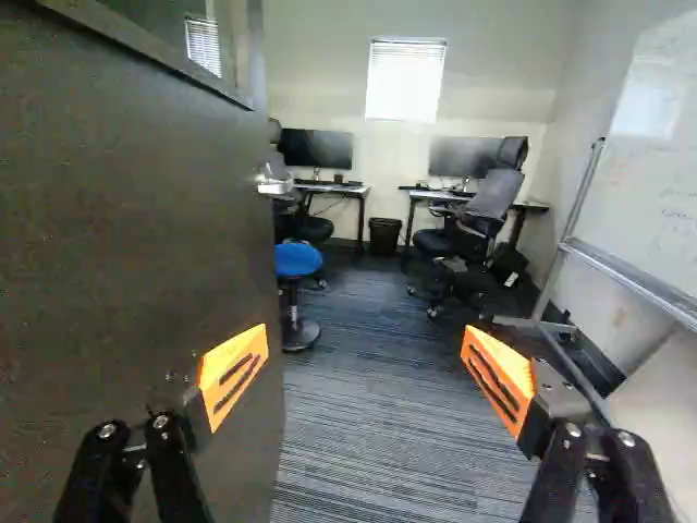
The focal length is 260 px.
farthest of pixel 109,463 and pixel 407,106 ... Pixel 407,106
pixel 237,108 to pixel 313,183 straight line ... 2.5 meters
pixel 383,201 distance from lens ... 3.0 meters
pixel 313,183 camera range ... 2.9 meters
closest to lens, pixel 582,227 or pixel 283,418 ... Pixel 283,418
lens-to-pixel 237,108 distance ... 0.5 meters
